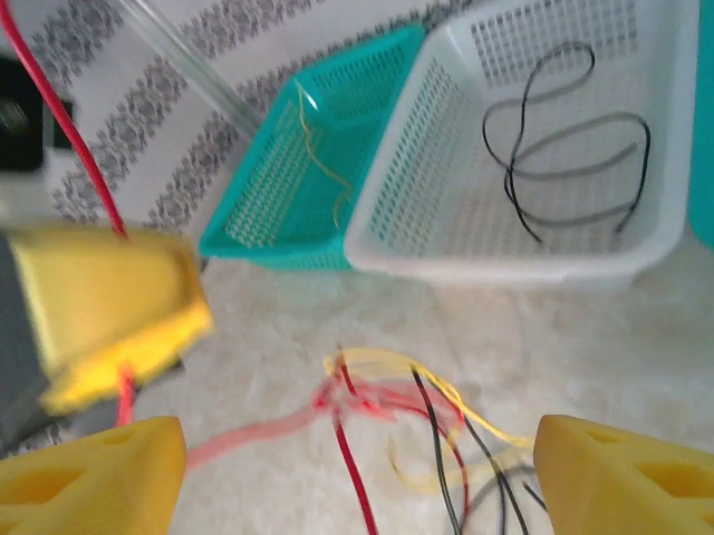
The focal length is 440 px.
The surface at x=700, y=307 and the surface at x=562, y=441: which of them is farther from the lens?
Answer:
the surface at x=700, y=307
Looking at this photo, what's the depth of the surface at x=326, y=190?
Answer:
26.2 inches
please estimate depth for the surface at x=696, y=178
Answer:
12.0 inches
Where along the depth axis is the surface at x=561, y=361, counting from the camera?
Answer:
14.0 inches
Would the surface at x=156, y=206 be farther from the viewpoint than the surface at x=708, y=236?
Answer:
yes
